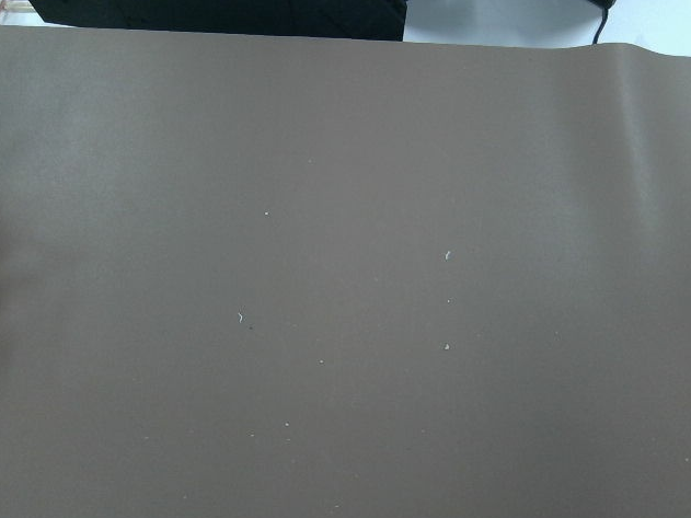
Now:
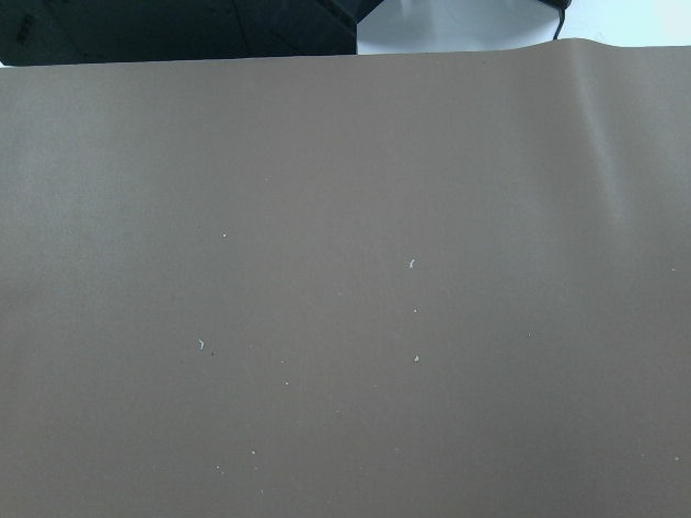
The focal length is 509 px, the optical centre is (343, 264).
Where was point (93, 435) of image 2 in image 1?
[133, 397]
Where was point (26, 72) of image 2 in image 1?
[72, 34]
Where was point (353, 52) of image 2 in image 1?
[399, 38]
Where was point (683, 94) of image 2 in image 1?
out of view
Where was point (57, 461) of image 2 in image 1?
[98, 419]
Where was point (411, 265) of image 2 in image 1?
[446, 257]
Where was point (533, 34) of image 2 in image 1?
[574, 32]
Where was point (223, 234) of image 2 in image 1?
[265, 212]
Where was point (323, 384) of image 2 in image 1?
[356, 365]
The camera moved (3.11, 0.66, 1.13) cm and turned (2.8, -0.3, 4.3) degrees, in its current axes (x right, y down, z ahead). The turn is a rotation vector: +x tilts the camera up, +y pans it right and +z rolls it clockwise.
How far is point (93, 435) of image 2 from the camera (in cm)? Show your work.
Match in image 1: (133, 397)
Lens distortion: small
With the camera's turn undone = (133, 397) rotated by (-2.8, 0.3, -4.3) degrees = (145, 439)
Shift in x = 145 - 93 = 52 px
Pixels from centre = 145 - 343 = -198 px
Depth = (focal length · move right - pixels from centre · move ahead) / shift = (509 · 3.11 - (-198) · 1.13) / 52 = (1582.99 - (-223.74)) / 52 = 1806.73 / 52 = 34.7 cm
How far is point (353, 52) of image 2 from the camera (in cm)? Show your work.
Match in image 1: (399, 38)
Lens distortion: small
With the camera's turn undone = (399, 38) rotated by (-2.8, 0.3, -4.3) degrees = (385, 63)
Shift in x = 385 - 353 = 32 px
Pixels from centre = 385 - 343 = 42 px
Depth = (focal length · move right - pixels from centre · move ahead) / shift = (509 · 3.11 - 42 · 1.13) / 32 = (1582.99 - 47.46) / 32 = 1535.53 / 32 = 48.0 cm
